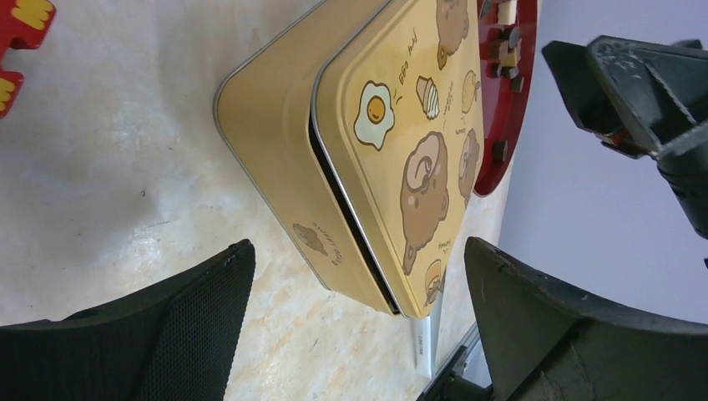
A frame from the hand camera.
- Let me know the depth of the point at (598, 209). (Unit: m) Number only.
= 0.695
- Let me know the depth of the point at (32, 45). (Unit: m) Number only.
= 0.100
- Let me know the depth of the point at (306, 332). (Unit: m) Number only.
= 0.266
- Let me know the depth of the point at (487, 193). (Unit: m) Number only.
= 0.507
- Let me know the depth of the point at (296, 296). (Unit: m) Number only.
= 0.248
